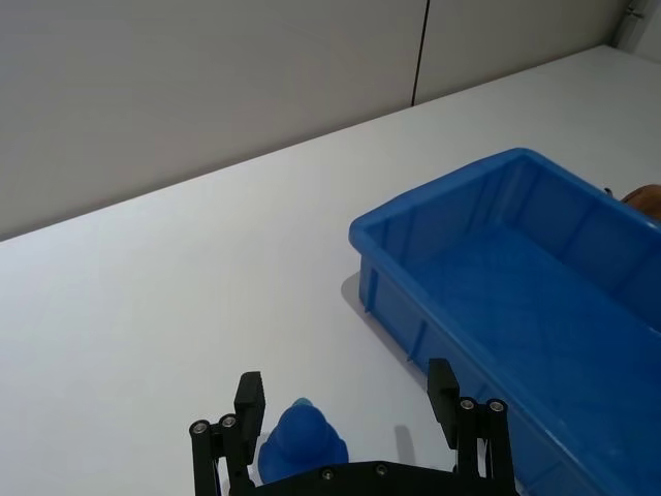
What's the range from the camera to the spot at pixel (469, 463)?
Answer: 135 mm
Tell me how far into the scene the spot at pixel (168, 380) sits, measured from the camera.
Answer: 243 mm
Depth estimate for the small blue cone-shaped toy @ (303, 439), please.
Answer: 187 mm
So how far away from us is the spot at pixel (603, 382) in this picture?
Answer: 252 mm
